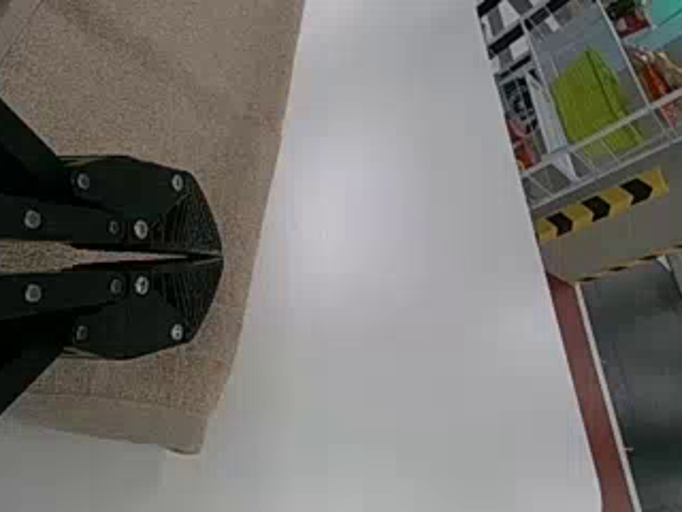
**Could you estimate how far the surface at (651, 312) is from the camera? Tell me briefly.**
Roughly 4.167m from the viewpoint.

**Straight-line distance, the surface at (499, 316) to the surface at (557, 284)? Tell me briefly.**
Looks like 2.580m.

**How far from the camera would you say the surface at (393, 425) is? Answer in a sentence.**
It's 0.324m away.

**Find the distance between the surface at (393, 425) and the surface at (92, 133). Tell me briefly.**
Roughly 0.258m in a straight line.

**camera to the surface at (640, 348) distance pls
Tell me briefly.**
3.498m, roughly.

